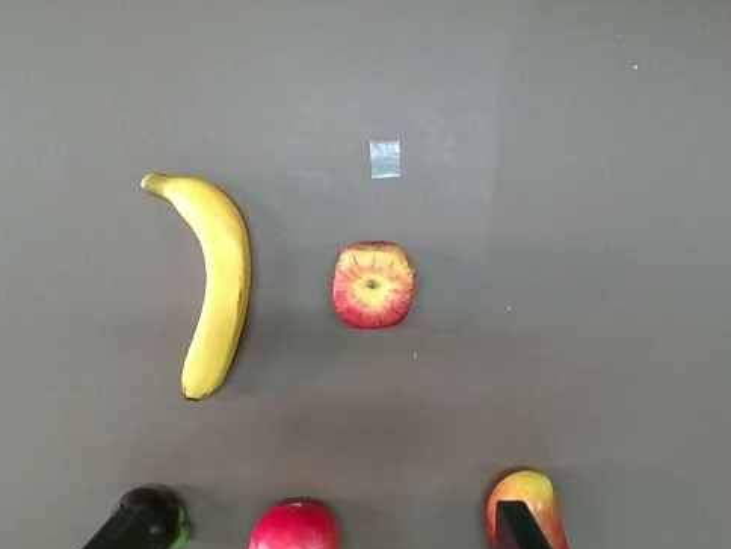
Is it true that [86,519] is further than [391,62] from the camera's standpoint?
Yes

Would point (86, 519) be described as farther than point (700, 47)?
Yes

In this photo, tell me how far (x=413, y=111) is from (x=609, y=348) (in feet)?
0.855

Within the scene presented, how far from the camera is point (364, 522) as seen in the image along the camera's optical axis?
0.516 metres

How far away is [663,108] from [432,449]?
34.5 centimetres

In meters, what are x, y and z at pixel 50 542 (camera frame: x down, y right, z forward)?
(0.246, -0.289, 0.523)

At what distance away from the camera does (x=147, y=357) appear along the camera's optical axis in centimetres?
50.7

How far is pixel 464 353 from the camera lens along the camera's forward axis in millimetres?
501

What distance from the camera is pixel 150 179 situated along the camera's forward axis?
1.586ft

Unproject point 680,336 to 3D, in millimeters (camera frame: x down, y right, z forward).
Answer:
(53, 269, 496)

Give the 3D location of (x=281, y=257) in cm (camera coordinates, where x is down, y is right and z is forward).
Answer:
(-1.4, -7.1, 49.7)

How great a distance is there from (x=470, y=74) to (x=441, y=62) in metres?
0.025

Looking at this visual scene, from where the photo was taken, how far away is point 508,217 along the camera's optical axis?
0.490 metres

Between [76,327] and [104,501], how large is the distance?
0.160m

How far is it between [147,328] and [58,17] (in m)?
0.266

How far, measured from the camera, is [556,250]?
1.614 feet

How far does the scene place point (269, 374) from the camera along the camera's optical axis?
50.6 cm

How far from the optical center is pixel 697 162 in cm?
48.3

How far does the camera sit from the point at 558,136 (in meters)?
0.484

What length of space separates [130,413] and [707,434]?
1.664ft

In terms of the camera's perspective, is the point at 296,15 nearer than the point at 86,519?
Yes
